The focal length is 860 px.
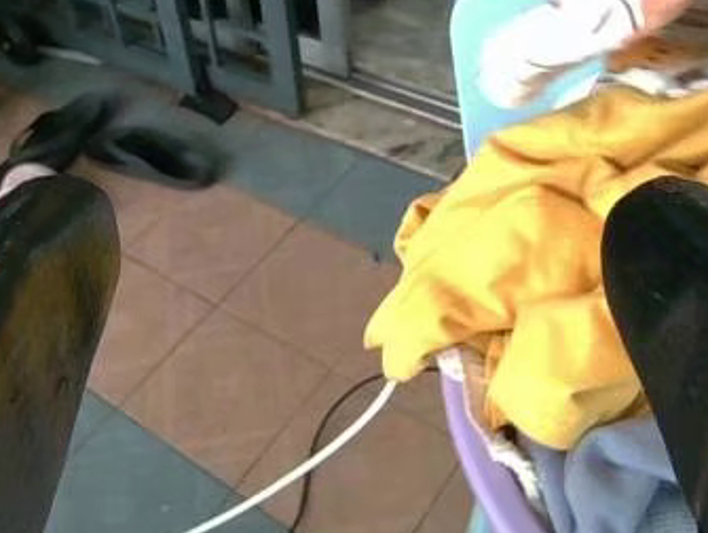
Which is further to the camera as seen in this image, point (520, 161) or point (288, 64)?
point (288, 64)

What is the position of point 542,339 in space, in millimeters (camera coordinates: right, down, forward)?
(63, 24, 297)

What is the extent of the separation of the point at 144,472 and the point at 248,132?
546 millimetres

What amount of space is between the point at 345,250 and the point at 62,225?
1.05 m

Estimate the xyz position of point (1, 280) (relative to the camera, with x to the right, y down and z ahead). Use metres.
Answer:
(-0.030, 0.001, 0.071)

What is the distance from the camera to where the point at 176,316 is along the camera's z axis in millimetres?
1083

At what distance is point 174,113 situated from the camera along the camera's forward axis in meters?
1.32

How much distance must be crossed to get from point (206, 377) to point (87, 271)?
95.9 centimetres

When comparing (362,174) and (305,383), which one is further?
(362,174)

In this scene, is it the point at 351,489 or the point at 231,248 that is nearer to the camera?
the point at 351,489

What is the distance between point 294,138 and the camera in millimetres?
1271

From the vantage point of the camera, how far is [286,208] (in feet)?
3.88

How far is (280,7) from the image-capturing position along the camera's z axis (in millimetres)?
1149

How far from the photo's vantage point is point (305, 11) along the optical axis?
4.310ft

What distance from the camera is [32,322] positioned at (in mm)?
75

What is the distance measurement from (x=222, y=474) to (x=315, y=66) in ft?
2.23

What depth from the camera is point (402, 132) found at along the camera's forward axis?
1258 mm
